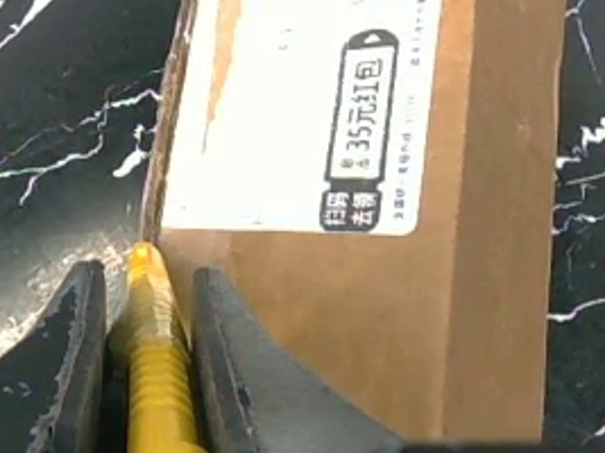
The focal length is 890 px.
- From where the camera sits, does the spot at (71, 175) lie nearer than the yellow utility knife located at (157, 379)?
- No
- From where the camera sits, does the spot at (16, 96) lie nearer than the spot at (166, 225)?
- No
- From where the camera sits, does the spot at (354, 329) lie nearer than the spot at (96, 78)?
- Yes
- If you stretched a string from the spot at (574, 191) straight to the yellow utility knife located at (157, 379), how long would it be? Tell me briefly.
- roughly 19.0 cm
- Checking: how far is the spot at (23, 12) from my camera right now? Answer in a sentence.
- It's about 28.9 cm away.
